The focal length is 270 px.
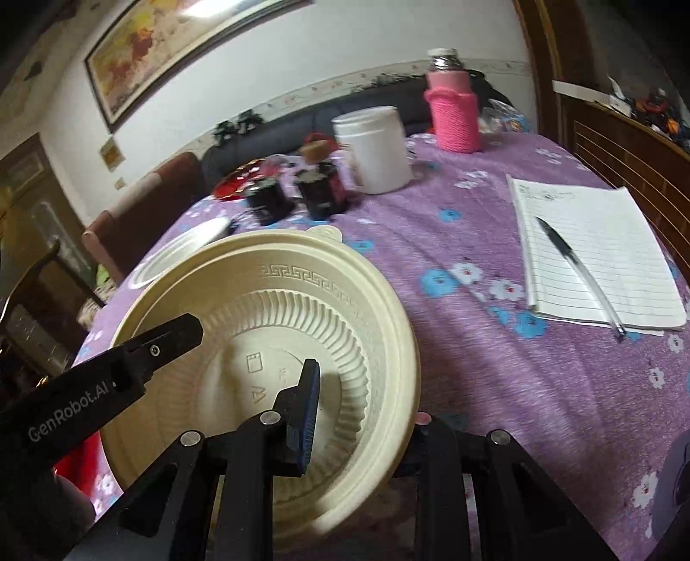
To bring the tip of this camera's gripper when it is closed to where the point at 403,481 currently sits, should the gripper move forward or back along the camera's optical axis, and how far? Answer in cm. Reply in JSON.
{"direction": "back", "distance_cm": 2.2}

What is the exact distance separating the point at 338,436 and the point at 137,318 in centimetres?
12.0

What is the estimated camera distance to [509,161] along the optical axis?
29.8cm

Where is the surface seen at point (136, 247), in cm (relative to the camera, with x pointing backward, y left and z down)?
(-110.2, 110.7, -27.1)

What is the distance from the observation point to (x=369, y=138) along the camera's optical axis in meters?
0.27

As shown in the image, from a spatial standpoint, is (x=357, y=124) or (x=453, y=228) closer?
(x=453, y=228)

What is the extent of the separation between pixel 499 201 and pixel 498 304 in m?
0.15

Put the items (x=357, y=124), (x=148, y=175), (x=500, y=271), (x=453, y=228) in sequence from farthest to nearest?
(x=148, y=175)
(x=357, y=124)
(x=453, y=228)
(x=500, y=271)

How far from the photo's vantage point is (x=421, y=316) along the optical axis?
172 mm

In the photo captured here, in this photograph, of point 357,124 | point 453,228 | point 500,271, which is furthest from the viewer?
point 357,124

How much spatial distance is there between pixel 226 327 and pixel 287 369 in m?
0.05

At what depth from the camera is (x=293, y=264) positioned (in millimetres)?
138

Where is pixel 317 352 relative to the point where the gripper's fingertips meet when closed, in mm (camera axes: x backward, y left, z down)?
(-6, 13, -8)

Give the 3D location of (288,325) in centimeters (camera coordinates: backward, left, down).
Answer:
(-14.7, 2.9, 1.6)

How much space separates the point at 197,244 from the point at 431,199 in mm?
302

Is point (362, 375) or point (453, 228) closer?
point (362, 375)

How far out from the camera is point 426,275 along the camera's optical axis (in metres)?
0.19

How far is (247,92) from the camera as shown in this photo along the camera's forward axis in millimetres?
1194

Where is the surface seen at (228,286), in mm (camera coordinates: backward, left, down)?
(-145, 66, -7)

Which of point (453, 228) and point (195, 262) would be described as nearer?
point (195, 262)

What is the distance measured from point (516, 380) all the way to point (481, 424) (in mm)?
33

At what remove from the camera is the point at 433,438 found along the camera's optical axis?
0.07 m

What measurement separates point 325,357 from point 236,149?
1.55m

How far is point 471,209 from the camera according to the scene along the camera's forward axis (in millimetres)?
242

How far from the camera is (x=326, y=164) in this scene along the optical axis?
0.951ft

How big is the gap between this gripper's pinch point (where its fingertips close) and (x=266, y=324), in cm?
5.3

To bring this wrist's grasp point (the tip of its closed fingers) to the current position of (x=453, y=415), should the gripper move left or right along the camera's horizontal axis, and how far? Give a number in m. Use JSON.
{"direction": "right", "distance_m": 0.059}
